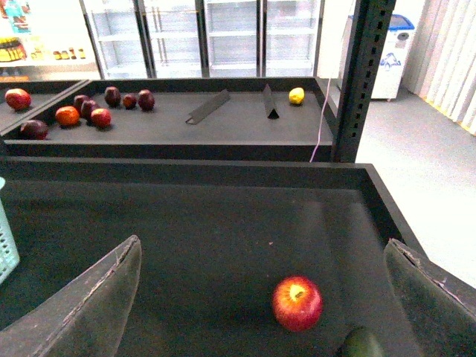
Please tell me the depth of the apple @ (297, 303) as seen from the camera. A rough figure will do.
46cm
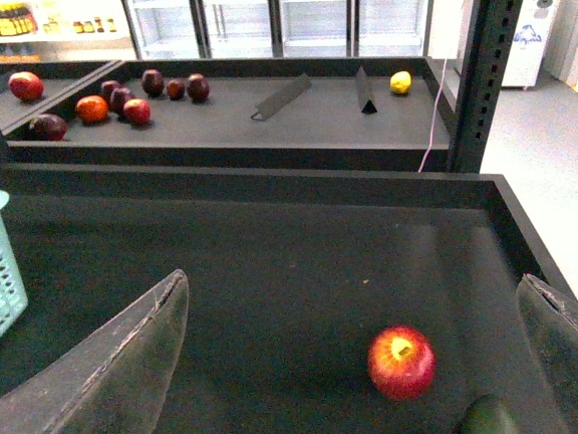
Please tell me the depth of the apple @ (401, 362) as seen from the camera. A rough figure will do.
46cm
